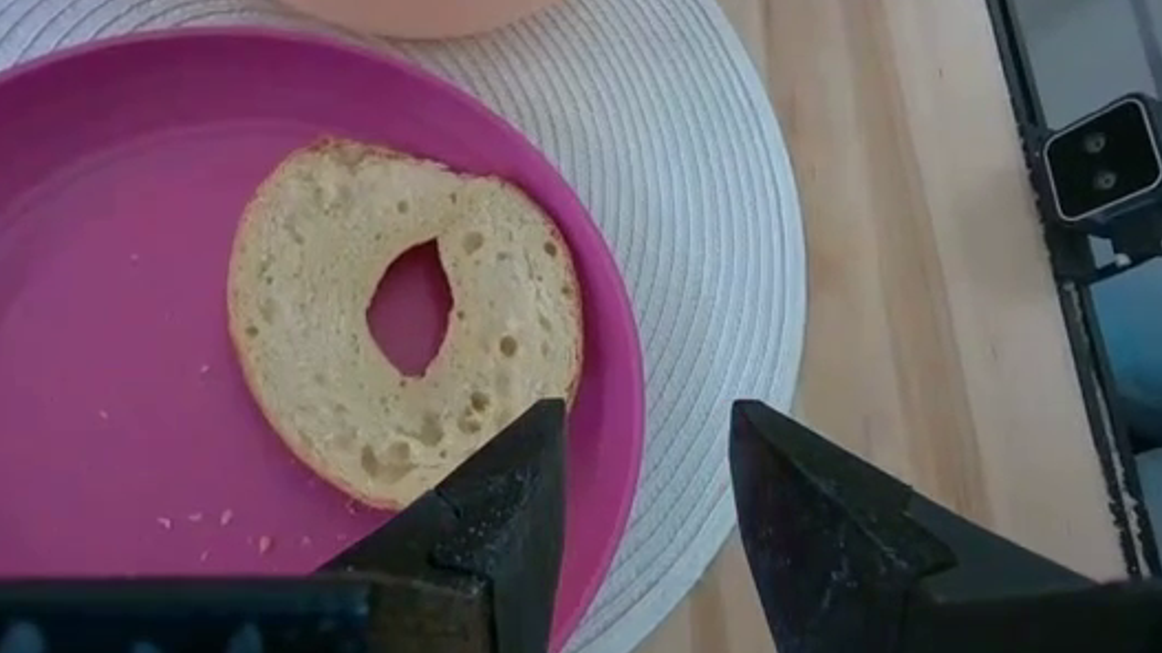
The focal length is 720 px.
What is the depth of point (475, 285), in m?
0.20
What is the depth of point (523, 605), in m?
0.07
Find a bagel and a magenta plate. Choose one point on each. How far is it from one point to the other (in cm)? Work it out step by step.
Bagel: at (409, 320), depth ≈ 19.8 cm
Magenta plate: at (71, 232), depth ≈ 18.3 cm
Offset in the image plane ≈ 8.7 cm
Depth offset = 19.8 − 18.3 = 1.5 cm
Total distance = √(offset in the image plane² + depth offset²) = √(8.7² + 1.5²) = 8.8 cm
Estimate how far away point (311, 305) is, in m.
0.18
